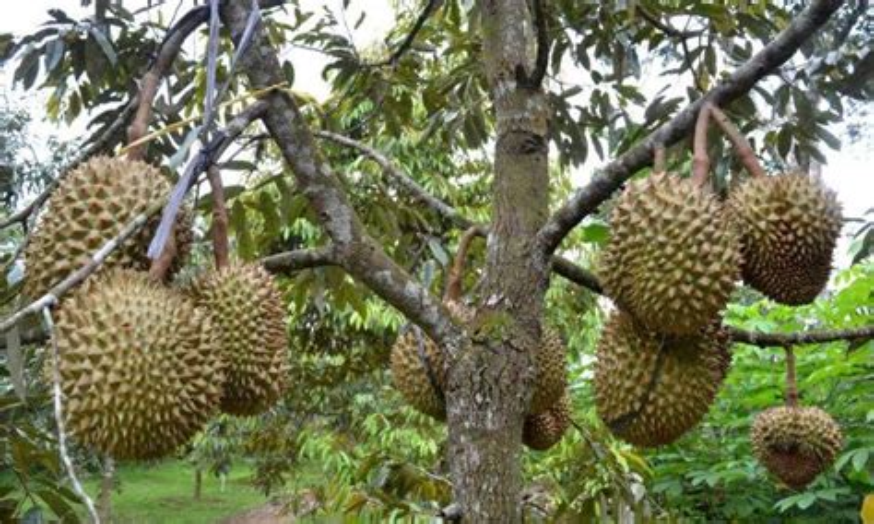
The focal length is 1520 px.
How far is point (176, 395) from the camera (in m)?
1.813
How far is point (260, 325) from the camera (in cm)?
199.3
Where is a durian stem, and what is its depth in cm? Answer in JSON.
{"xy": [218, 220], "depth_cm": 203.4}
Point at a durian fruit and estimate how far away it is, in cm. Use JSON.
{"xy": [135, 366], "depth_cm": 180.1}
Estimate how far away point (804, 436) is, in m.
2.675
